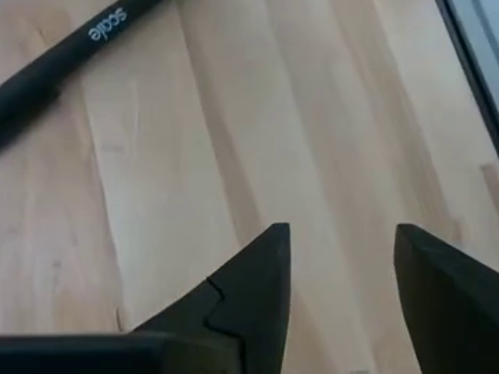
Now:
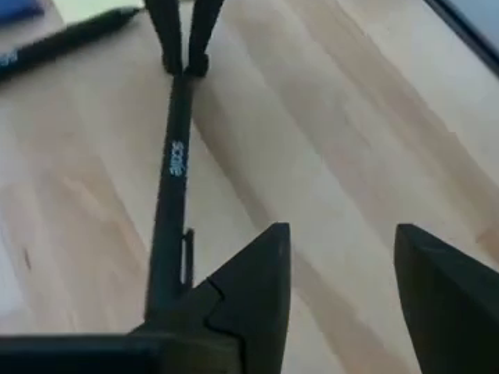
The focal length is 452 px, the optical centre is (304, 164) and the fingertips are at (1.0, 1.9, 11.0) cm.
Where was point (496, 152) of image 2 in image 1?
[453, 163]
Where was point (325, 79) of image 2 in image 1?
[323, 31]
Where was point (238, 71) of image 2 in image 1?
out of view
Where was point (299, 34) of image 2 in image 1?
out of view
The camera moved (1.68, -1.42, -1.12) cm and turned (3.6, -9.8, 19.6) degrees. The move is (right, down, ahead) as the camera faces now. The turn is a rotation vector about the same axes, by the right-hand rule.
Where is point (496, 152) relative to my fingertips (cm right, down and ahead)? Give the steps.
In image 1: (453, 163)
Lens distortion: small
Without the rotation = (453, 163) rotated by (-3.6, 9.8, -19.6) degrees = (538, 125)
Shift in x = 538 - 496 = 42 px
Pixels from centre = 538 - 304 = 234 px
Depth = (focal length * move right - pixels from centre * move ahead) / shift = (452 * 1.68 - 234 * (-1.12)) / 42 = (759.36 - (-262.08)) / 42 = 1021.44 / 42 = 24.3 cm
Right of the camera = (x - centre x) * depth / focal length = (496 - 304) * 24.3 / 452 = 10.3 cm
Down from the camera = (y - centre y) * depth / focal length = (152 - 164) * 24.3 / 452 = -0.6 cm
Offset = (right, down, depth) - fingertips = (10.3, -0.6, 24.3) - (1.0, 1.9, 11.0) = (9.3, -2.5, 13.3) cm
Would closing now pinch that exact spot? no
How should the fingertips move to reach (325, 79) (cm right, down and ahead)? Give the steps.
In image 1: (323, 31)
Lens distortion: small
Without the rotation = (323, 31) rotated by (-3.6, 9.8, -19.6) degrees = (358, 48)
Shift in x = 358 - 325 = 33 px
Pixels from centre = 358 - 304 = 54 px
Depth = (focal length * move right - pixels from centre * move ahead) / shift = (452 * 1.68 - 54 * (-1.12)) / 33 = (759.36 - (-60.48)) / 33 = 819.84 / 33 = 24.8 cm
Right of the camera = (x - centre x) * depth / focal length = (325 - 304) * 24.8 / 452 = 1.2 cm
Down from the camera = (y - centre y) * depth / focal length = (79 - 164) * 24.8 / 452 = -4.7 cm
Offset = (right, down, depth) - fingertips = (1.2, -4.7, 24.8) - (1.0, 1.9, 11.0) = (0.2, -6.6, 13.8) cm
Would closing now pinch that exact spot? no
